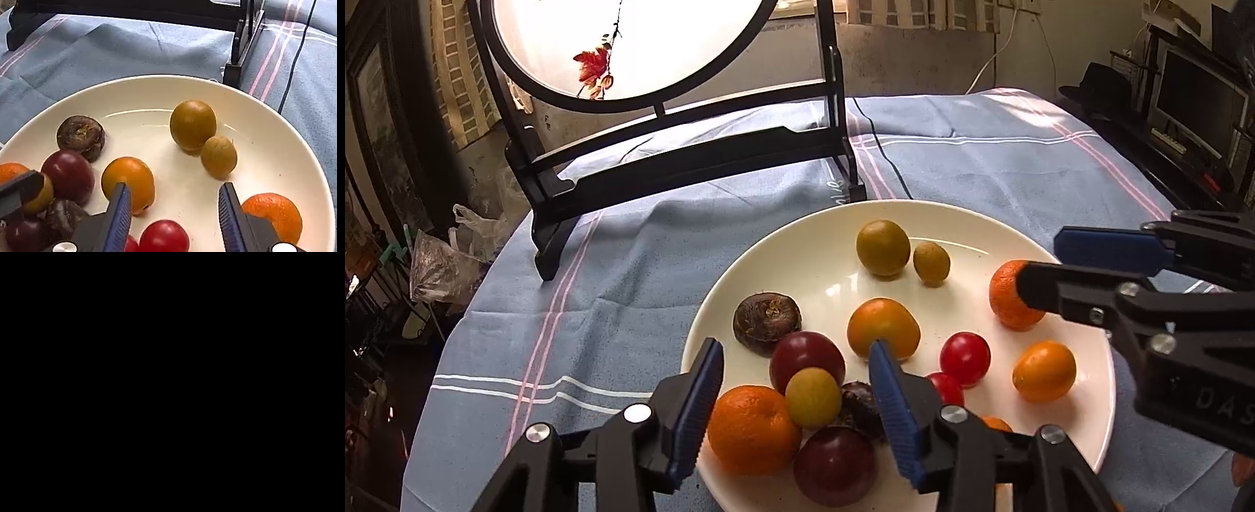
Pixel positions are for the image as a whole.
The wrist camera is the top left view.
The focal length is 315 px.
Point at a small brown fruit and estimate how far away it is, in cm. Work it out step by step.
Pixel: (218, 155)
Endpoints: (208, 173), (230, 140)
Size in pixels = √((230 − 208)² + (173 − 140)²) = 40 px
True size ≈ 2.9 cm
Distance from the camera = focal length × true size ÷ size in pixels = 315 × 2.9 ÷ 40 = 22.8 cm
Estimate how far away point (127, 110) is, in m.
0.280
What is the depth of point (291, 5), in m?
0.423
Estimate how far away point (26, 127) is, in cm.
25.1
